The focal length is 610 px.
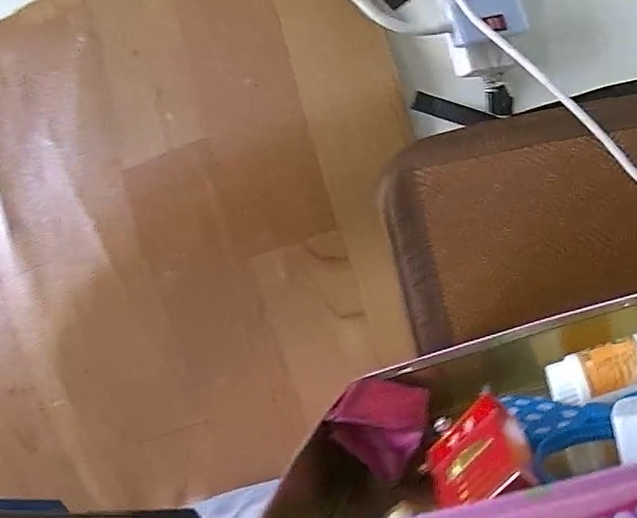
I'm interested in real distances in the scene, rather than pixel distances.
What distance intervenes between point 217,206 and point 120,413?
9.28 inches

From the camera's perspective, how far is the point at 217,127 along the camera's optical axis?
1.870 ft

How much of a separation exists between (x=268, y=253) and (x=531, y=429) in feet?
0.999

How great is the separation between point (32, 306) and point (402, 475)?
0.417m

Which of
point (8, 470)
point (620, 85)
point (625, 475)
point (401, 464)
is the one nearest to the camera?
point (625, 475)

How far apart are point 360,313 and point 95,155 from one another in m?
0.306

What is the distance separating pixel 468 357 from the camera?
1.792 ft

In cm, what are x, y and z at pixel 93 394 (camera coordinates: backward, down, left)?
(-61.2, 13.1, 23.8)

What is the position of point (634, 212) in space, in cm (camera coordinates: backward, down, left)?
(-52.4, -5.3, -28.7)

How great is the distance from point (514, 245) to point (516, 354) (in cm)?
9.9

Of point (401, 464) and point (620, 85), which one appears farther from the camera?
point (620, 85)

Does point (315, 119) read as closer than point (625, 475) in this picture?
No

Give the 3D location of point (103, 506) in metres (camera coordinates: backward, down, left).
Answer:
(-0.632, 0.264, 0.250)

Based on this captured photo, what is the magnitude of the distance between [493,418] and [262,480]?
1.125 feet

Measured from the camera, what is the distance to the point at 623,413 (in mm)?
317

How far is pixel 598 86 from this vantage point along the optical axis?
1.802ft

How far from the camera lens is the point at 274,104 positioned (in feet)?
1.848

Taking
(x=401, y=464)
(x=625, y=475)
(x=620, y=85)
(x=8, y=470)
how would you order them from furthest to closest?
(x=8, y=470), (x=620, y=85), (x=401, y=464), (x=625, y=475)

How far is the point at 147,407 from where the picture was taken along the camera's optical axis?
612 mm

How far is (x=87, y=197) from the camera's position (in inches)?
23.20

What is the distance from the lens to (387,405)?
50.5 centimetres

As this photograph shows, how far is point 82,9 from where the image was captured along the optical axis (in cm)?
58.7
